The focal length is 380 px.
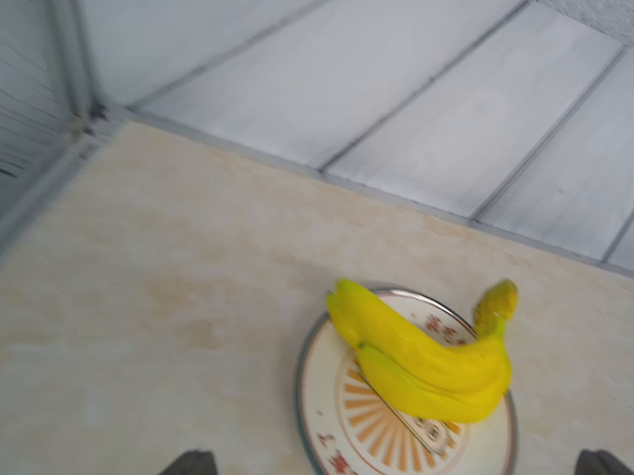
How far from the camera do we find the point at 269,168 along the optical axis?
19.12 inches

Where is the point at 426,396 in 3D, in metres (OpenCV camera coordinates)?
(0.086, 0.115, 0.286)

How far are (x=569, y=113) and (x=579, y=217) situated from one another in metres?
0.153

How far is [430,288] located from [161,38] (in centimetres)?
37.0

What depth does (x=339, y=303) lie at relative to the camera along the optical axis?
0.320 m

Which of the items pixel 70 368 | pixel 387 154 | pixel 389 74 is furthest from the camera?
pixel 387 154

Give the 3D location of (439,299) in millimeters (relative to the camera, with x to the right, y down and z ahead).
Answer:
(138, 65, 409)

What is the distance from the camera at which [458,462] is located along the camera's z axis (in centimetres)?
29.4

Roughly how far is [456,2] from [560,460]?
1.366 feet

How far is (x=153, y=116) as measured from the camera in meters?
0.475

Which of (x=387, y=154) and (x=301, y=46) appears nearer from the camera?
(x=301, y=46)

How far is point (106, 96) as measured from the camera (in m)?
0.469

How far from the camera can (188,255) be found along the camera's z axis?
38.4 centimetres

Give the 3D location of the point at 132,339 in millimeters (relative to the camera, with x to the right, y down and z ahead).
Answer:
(-138, 74, 325)

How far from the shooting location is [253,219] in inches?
16.89

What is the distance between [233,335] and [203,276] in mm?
64

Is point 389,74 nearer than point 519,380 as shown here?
No

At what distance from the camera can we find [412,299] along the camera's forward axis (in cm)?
39.2

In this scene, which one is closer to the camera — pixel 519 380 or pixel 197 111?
pixel 519 380

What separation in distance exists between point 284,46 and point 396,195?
0.211 meters

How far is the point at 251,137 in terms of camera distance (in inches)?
18.47

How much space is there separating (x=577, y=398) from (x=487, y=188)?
0.249 meters

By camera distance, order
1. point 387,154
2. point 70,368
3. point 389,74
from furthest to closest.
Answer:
1. point 387,154
2. point 389,74
3. point 70,368
